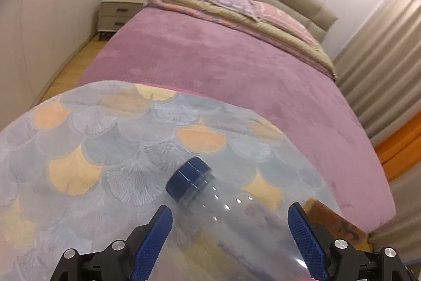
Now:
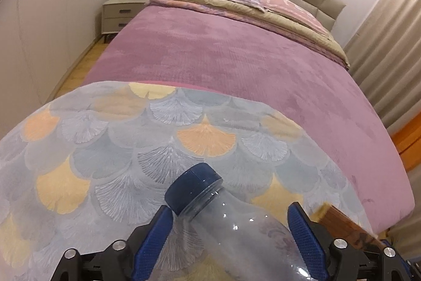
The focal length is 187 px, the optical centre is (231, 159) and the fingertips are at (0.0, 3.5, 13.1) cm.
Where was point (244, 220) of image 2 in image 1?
[233, 202]
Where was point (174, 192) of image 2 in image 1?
[174, 181]
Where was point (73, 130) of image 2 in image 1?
[84, 122]
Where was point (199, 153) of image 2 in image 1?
[195, 149]
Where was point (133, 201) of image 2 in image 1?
[139, 185]
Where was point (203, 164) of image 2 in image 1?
[197, 158]
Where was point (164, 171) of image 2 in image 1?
[167, 162]
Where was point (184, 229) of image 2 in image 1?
[181, 211]
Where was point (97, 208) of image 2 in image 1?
[107, 191]
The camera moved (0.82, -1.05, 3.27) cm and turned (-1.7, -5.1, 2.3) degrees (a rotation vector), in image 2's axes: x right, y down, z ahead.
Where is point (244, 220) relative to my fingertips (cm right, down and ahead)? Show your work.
Same point in image 1: (233, 202)
Lens distortion: small
Without the rotation = (233, 202) rotated by (1.7, 5.1, -2.3) degrees = (251, 196)
Parallax in y = 196 − 220 = -24 px
Pixels from centre = 196 − 159 = 37 px
Depth = (focal length × move down − pixels from centre × move ahead) / parallax = (187 × (-1.05) − 37 × 3.27) / (-24) = (-196.35 − 120.99) / (-24) = -317.34 / (-24) = 13.2 cm
Right of the camera = (x − centre x) × depth / focal length = (244 − 231) × 13.2 / 187 = 0.9 cm
Down from the camera = (y − centre y) × depth / focal length = (220 − 159) × 13.2 / 187 = 4.3 cm
From the fingertips = (right, down, depth) − fingertips = (0.9, 4.3, 13.2) − (0.0, 3.5, 13.1) = (0.9, 0.8, 0.1) cm
Between the fingers? yes
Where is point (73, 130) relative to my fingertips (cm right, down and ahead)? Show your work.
Same point in image 1: (84, 122)
Lens distortion: too large to triangulate
Depth by eye ≈ 13.4 cm
Right of the camera ≈ -15.5 cm
Down from the camera ≈ -2.9 cm
From the fingertips = (right, down, depth) − fingertips = (-15.5, -2.9, 13.4) − (0.0, 3.5, 13.1) = (-15.5, -6.4, 0.3) cm
Between the fingers? no
